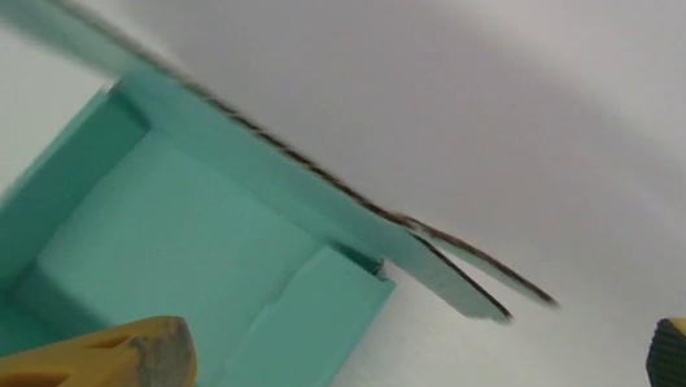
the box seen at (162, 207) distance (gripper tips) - 20.3 centimetres
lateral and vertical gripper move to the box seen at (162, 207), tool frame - left 12.8 centimetres, down 6.0 centimetres
